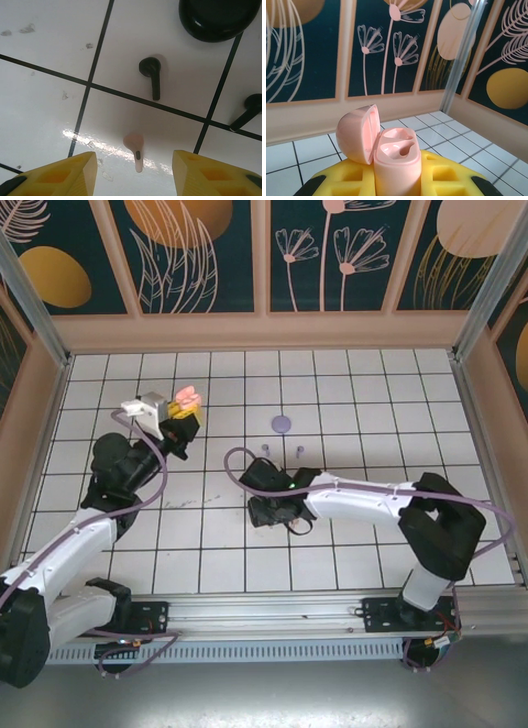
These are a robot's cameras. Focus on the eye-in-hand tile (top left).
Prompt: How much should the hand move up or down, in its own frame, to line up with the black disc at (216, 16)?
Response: Up: 7.5 centimetres

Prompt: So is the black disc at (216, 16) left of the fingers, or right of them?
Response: Right

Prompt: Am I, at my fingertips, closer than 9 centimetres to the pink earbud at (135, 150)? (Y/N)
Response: Y

